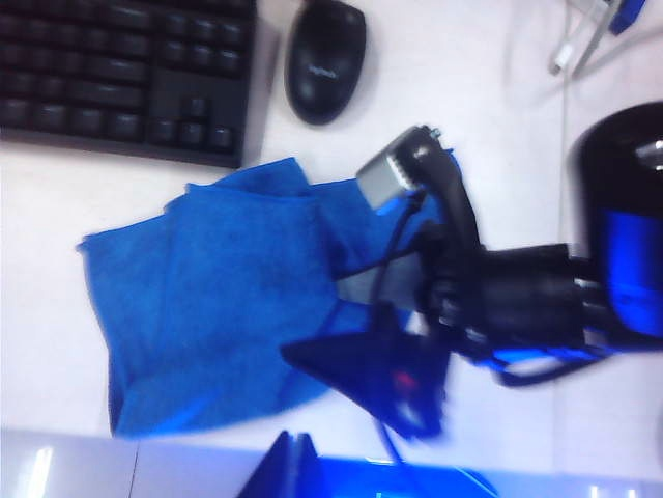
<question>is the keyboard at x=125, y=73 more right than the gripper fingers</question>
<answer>no</answer>
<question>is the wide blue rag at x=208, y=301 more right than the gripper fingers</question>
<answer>no</answer>
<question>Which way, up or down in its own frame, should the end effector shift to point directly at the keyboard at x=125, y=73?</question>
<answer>For pointing at the keyboard at x=125, y=73, the required vertical shift in the gripper's frame is up.</answer>
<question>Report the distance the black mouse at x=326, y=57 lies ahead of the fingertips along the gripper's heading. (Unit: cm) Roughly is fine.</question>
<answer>Around 33 cm to go.</answer>
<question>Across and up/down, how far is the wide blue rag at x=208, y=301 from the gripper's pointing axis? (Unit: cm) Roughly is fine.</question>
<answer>It's 8 cm to the left and 11 cm down in the gripper's frame.</answer>
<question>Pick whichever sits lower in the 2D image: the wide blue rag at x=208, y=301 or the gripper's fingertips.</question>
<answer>The gripper's fingertips are lower in the 2D image.</answer>
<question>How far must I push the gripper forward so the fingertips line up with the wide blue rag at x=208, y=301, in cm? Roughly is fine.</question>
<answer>Roughly 20 cm.</answer>
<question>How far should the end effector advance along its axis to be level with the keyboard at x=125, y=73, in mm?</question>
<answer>286 mm.</answer>
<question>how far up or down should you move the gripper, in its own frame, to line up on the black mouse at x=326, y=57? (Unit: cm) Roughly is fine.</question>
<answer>For the arm to point straight at the black mouse at x=326, y=57, its up/down shift in the gripper's own frame is 3 cm up.</answer>
